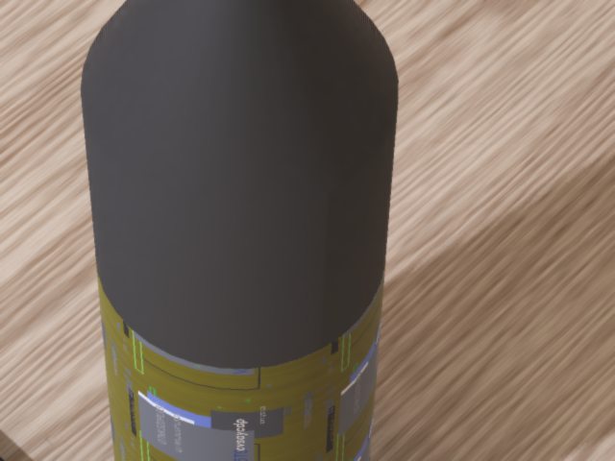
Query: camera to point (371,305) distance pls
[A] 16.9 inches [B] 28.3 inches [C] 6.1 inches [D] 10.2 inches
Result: B
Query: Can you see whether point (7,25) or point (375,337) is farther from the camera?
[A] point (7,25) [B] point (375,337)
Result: A
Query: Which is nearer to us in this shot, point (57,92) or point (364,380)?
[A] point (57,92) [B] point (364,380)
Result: B
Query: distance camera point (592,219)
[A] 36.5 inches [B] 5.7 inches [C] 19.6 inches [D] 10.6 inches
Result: A
